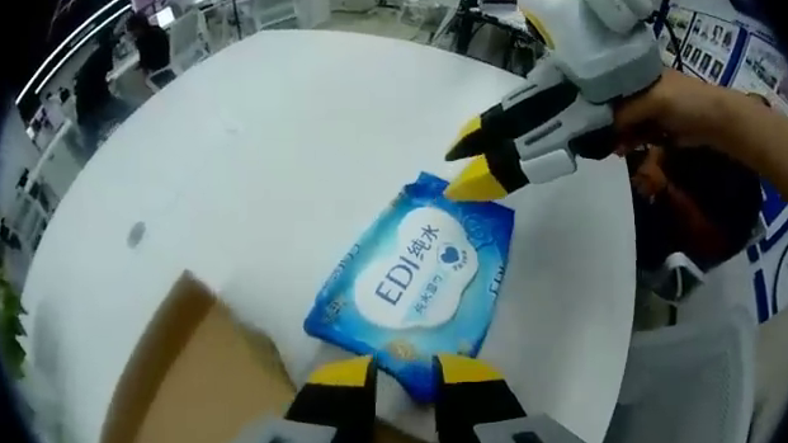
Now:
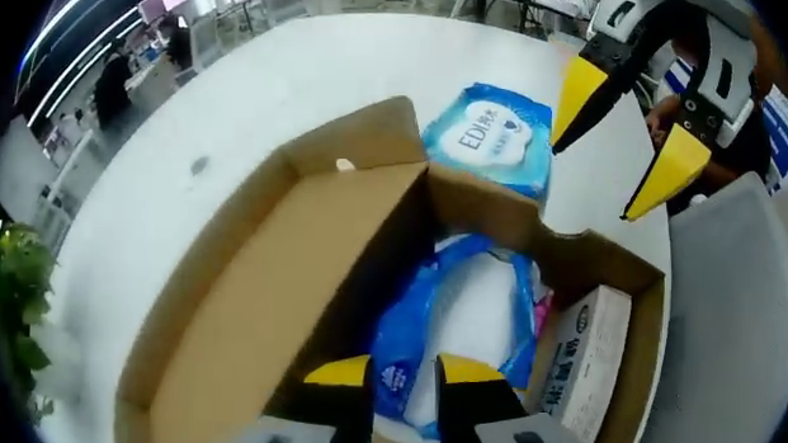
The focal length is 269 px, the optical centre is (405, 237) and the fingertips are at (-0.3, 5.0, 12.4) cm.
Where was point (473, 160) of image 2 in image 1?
[388, 322]
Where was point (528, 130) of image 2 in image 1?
[474, 260]
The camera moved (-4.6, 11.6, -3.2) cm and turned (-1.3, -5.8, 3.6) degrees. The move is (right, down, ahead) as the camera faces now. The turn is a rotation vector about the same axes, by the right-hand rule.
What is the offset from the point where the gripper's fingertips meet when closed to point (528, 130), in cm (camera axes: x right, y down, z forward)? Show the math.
In image 1: (474, 260)
Lens distortion: too large to triangulate
Estimated depth ≈ 23.1 cm
Right of the camera ≈ 12.2 cm
Down from the camera ≈ -10.6 cm
From the fingertips = (right, down, depth) − fingertips = (12.2, -10.6, 23.1) − (-0.3, 5.0, 12.4) = (12.5, -15.6, 10.7) cm
Between the fingers? no
